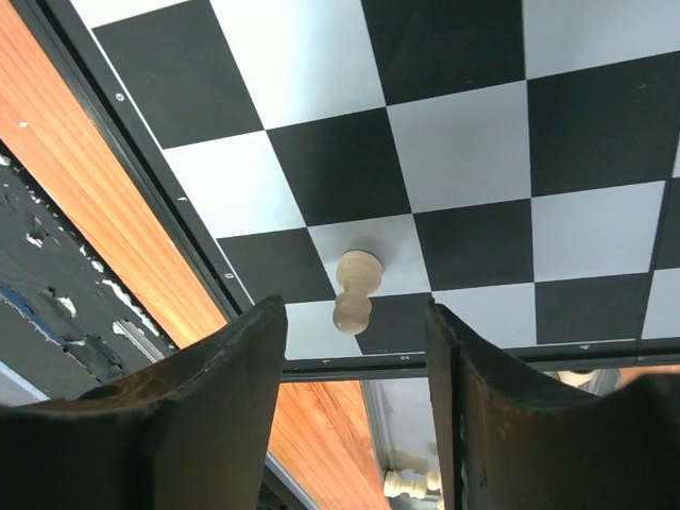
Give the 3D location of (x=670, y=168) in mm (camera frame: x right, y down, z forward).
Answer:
(89, -23, 116)

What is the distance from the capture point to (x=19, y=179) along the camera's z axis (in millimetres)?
191

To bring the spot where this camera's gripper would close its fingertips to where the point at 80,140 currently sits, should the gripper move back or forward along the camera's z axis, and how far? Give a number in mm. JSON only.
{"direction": "forward", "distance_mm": 22}

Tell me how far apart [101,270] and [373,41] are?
0.174 meters

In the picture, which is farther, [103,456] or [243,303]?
[243,303]

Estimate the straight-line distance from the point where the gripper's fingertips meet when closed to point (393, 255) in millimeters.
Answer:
22

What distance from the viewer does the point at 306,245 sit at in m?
0.159

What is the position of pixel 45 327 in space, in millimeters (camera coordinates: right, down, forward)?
(-159, 39, 257)

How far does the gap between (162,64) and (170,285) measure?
4.70 inches

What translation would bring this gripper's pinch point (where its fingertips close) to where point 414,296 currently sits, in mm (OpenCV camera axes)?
(23, -2, 17)

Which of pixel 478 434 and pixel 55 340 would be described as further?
pixel 55 340

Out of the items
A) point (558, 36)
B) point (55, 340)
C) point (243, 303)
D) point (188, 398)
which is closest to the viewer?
point (188, 398)

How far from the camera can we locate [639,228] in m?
0.130

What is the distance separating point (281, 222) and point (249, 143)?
0.029 meters

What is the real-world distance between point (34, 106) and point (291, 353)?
0.133m

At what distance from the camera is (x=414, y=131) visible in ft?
0.403

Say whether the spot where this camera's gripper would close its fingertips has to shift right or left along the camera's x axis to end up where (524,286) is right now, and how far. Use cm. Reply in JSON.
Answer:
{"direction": "right", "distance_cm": 5.9}

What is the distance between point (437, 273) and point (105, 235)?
5.64 inches

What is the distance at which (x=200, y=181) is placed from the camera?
0.485 feet

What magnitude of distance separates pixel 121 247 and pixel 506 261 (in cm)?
16.2

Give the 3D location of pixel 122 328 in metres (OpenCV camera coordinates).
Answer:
(-0.116, 0.039, 0.252)

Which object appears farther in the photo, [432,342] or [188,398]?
[432,342]

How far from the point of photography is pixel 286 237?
15.7 cm

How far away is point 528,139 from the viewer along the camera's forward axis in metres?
0.118

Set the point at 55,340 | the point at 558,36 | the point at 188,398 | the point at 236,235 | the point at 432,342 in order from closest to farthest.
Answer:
1. the point at 188,398
2. the point at 558,36
3. the point at 432,342
4. the point at 236,235
5. the point at 55,340

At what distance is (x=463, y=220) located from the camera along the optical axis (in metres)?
0.139

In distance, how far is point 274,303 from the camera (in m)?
0.143
